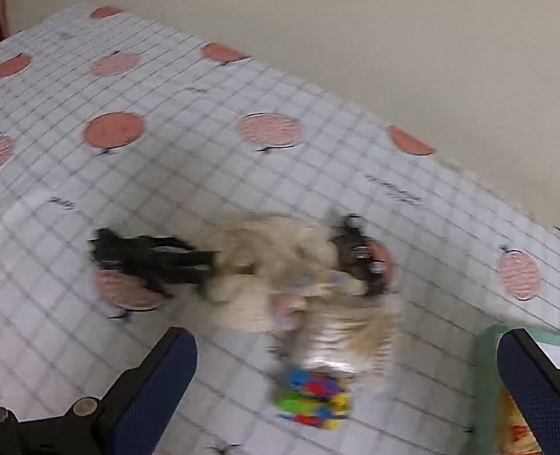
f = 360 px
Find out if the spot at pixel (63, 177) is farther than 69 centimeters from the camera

no

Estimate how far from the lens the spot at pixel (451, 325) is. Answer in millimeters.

281 millimeters, roughly.

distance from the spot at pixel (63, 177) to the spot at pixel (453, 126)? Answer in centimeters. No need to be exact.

Roughly 46 centimeters in a straight line.

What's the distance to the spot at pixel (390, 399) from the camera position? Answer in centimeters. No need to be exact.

It's roughly 24 centimeters from the lens.

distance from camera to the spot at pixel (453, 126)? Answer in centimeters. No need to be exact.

Roughly 41 centimeters from the viewpoint.

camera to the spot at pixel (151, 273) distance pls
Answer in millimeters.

I'd say 242 millimeters.

